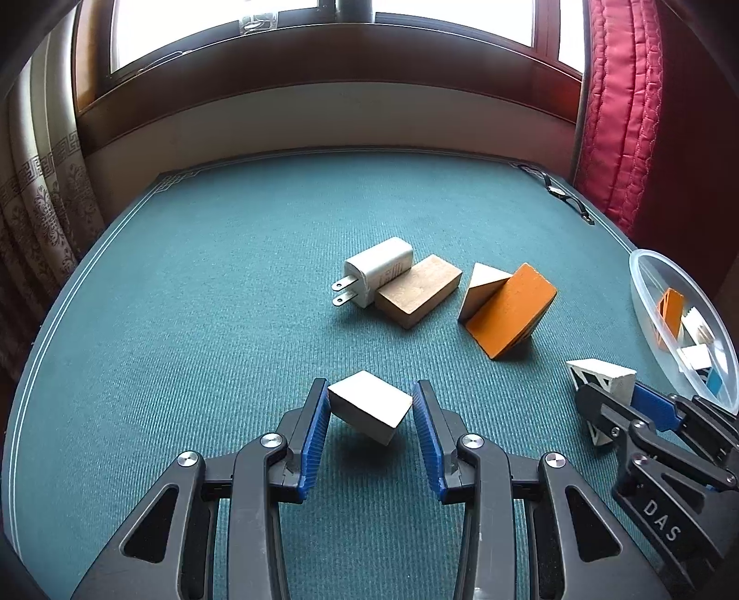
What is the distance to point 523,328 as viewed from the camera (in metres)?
0.151

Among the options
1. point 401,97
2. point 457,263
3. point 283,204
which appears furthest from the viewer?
point 401,97

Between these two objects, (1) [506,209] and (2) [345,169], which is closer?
(1) [506,209]

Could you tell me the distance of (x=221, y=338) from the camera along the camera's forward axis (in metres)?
0.163

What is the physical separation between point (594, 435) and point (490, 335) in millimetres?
93

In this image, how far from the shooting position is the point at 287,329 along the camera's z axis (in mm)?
170

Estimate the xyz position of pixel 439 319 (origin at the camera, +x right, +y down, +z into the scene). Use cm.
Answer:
(4.4, 0.4, 17.9)

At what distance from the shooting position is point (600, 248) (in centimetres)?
26.0

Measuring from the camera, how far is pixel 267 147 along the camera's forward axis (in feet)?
1.344

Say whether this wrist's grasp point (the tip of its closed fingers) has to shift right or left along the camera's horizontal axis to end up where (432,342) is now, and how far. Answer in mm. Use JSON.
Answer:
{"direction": "right", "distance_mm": 37}

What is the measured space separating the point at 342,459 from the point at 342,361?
0.181ft

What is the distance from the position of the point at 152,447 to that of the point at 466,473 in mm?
155

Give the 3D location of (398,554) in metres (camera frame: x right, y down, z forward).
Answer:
(0.012, 0.104, 0.089)

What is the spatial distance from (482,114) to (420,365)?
0.500 meters

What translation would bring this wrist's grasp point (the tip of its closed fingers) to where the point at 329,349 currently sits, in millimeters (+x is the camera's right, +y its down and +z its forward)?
(-23, -14, 31)

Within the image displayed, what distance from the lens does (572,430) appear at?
0.409 ft

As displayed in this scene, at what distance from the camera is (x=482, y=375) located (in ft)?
0.498

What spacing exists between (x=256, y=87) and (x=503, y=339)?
0.496m

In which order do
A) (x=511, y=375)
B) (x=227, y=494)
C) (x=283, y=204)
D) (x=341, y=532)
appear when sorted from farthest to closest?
(x=283, y=204), (x=511, y=375), (x=341, y=532), (x=227, y=494)

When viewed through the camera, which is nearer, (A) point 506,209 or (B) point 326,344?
(B) point 326,344

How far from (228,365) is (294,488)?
0.106 m

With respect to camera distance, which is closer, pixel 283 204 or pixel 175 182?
pixel 283 204

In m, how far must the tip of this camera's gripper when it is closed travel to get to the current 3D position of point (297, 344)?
0.056

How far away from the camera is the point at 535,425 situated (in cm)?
13.0

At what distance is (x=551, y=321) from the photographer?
0.181m

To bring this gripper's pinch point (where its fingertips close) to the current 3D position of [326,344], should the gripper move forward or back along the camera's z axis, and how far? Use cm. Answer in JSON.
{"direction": "forward", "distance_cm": 3.3}

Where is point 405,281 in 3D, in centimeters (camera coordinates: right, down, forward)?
(2.2, -2.0, 18.1)
